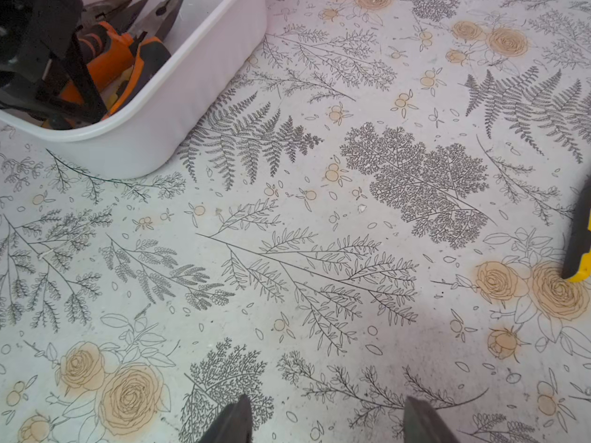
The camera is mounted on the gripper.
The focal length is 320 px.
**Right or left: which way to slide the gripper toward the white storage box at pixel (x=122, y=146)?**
Left.

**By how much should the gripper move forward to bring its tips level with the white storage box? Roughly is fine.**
It's 6 inches.

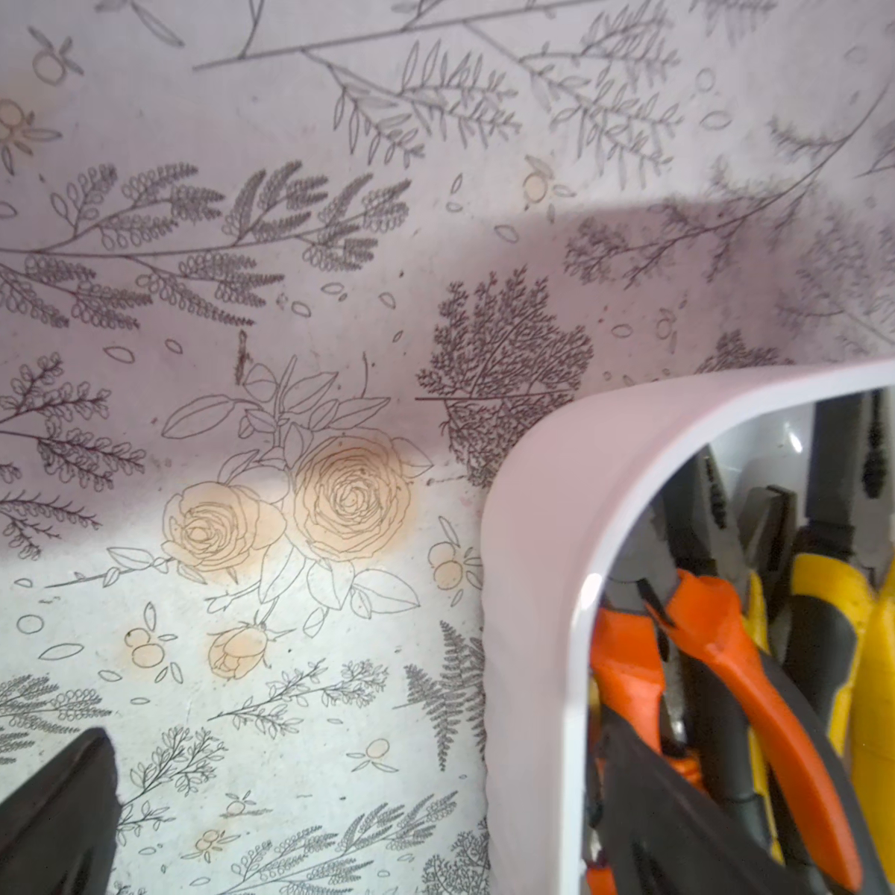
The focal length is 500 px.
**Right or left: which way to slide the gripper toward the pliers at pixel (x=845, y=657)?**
Right.

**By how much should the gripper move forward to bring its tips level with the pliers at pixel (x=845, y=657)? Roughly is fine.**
It's 2 inches.

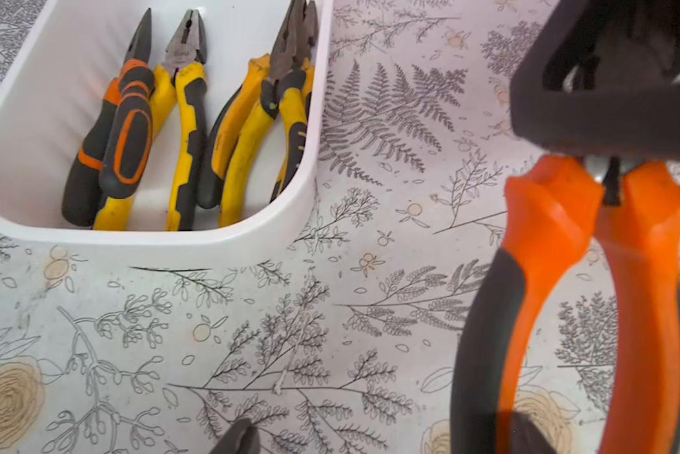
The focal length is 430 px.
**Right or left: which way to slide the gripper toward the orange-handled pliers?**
Right.

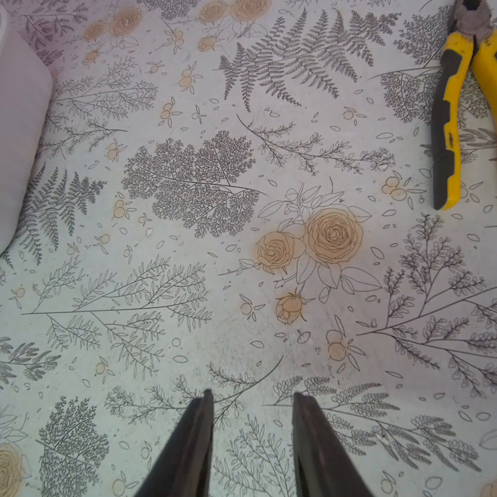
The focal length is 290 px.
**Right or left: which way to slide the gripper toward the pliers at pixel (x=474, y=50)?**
Right.

